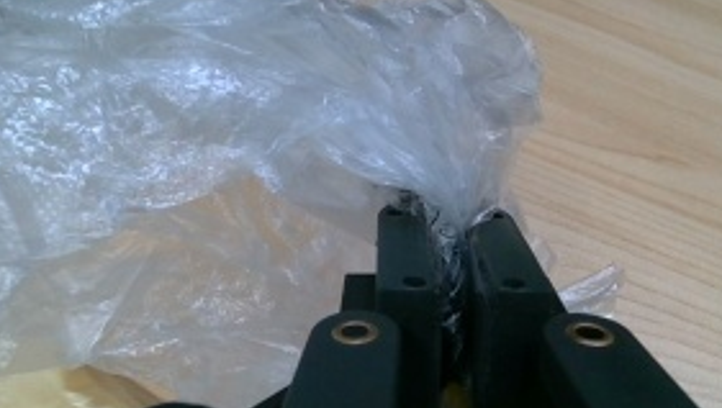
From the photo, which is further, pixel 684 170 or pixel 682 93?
pixel 682 93

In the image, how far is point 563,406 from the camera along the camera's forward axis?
0.062 metres

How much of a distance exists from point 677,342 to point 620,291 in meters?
0.023

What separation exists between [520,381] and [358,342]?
0.025 metres

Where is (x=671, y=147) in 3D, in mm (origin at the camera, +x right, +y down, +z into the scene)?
(121, -22, 211)

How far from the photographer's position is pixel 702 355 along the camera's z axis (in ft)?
0.540

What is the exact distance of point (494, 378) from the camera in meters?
0.077

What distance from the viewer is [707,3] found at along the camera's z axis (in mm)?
260

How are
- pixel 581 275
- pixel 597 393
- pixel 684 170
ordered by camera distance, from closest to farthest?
pixel 597 393 < pixel 581 275 < pixel 684 170

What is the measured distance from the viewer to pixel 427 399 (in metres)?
0.078

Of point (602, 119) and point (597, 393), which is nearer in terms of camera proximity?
point (597, 393)

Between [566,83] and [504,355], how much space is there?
0.603 ft

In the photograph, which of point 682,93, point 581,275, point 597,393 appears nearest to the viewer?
point 597,393

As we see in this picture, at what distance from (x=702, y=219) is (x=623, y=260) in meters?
0.037

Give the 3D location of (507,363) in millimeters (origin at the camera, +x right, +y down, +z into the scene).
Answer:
(21, 23, 77)

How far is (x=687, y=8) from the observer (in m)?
0.257

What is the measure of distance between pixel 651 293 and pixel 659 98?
0.092 metres

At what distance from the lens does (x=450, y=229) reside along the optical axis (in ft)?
0.353

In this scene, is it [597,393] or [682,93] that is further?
[682,93]

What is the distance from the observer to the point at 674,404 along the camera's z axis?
0.056 meters

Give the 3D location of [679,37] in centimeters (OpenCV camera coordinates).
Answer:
(14.5, -7.6, 24.7)

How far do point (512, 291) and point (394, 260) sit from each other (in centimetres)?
2.0

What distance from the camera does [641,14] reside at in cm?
25.7
